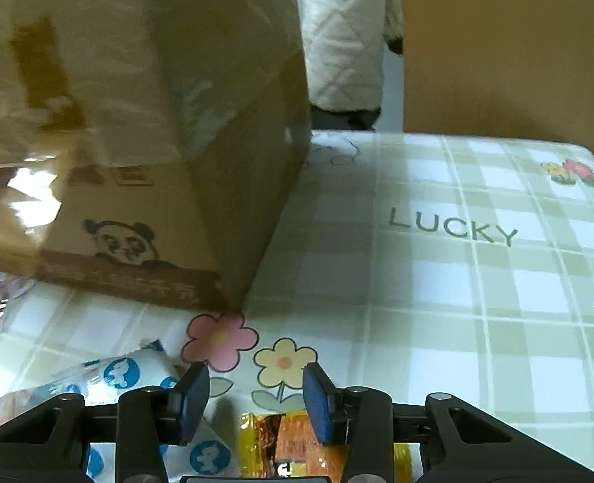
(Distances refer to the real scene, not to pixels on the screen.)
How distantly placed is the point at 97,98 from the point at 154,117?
0.088ft

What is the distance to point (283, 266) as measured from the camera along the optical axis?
0.816 ft

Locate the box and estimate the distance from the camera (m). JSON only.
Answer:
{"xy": [109, 129], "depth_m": 0.143}

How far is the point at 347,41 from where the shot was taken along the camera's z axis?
0.639m

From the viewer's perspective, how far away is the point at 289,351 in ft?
0.658

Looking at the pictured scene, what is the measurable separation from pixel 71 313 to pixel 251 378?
144 millimetres

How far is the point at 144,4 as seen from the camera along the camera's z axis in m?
0.107

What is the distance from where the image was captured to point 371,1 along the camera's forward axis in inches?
22.70

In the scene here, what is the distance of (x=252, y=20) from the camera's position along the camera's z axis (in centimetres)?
18.8

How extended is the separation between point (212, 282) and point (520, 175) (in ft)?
0.950

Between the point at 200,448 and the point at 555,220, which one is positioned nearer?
the point at 200,448

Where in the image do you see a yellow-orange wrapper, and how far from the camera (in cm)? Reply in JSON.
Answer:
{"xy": [288, 442], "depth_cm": 13.8}

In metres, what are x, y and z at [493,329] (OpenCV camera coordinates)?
(0.115, 0.047, 0.196)

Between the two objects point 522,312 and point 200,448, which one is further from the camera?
point 522,312

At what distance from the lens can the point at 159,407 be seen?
0.086m

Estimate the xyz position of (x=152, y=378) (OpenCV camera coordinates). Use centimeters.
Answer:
(-6.4, 6.0, 15.4)

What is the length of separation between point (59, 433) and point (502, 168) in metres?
0.371

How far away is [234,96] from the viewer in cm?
18.1

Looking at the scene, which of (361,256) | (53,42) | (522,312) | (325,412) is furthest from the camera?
(361,256)
